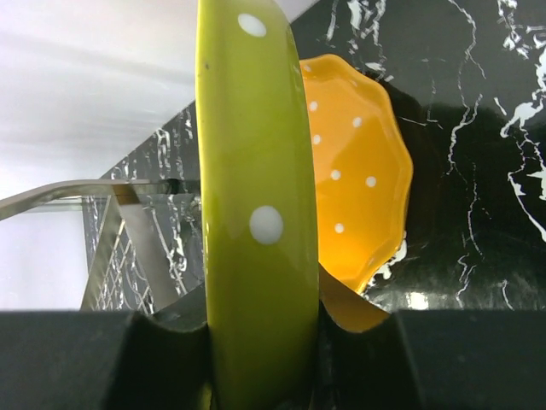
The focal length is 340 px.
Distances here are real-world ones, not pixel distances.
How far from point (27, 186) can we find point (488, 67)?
826mm

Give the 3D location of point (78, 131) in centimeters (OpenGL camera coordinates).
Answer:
(-27.8, 10.8, -46.6)

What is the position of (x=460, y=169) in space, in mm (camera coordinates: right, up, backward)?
(111, 24, -201)

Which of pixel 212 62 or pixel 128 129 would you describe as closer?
pixel 212 62

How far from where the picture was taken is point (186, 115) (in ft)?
1.454

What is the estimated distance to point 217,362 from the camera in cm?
7.1

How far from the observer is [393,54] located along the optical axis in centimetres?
22.8

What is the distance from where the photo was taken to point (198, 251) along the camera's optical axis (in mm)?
436

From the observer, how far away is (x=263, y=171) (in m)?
0.071

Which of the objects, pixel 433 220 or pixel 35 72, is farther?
pixel 35 72

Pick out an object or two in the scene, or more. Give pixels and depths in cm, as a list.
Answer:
- black marbled table (477,172): 19.4 cm
- orange dotted plate (358,206): 24.2 cm
- green dotted plate (257,214): 7.0 cm

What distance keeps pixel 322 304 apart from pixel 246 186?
0.114ft

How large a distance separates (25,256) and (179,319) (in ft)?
3.233

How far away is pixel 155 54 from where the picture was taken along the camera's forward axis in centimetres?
31.6

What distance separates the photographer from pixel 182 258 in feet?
1.538

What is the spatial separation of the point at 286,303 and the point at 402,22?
0.225m

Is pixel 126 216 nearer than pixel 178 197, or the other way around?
pixel 126 216

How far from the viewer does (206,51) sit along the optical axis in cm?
7.2
